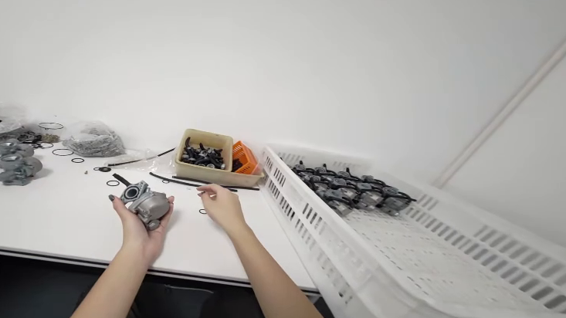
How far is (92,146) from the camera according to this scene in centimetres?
53.0

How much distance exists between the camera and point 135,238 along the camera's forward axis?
311 mm

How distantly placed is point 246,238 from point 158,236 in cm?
14.3

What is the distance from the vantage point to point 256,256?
0.355 meters

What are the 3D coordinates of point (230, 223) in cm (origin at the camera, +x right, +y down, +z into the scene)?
(-8.1, 13.3, 37.8)

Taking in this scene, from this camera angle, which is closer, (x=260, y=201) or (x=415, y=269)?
(x=415, y=269)

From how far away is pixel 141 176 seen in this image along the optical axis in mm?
573

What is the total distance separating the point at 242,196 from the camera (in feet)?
2.429

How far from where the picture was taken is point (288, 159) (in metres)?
0.855

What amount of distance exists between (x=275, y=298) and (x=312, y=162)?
0.624m

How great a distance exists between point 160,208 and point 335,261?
288 mm

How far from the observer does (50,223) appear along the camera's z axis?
1.132 feet

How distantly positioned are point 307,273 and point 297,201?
0.554 feet

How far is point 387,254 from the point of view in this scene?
61.2 cm

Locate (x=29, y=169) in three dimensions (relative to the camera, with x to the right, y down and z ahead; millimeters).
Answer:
(-506, 34, 360)

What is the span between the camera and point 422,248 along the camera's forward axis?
0.698m

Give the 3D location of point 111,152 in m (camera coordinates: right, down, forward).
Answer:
(-0.484, -0.021, 0.584)

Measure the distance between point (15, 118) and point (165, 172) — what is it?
1.551ft

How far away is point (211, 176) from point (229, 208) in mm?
261
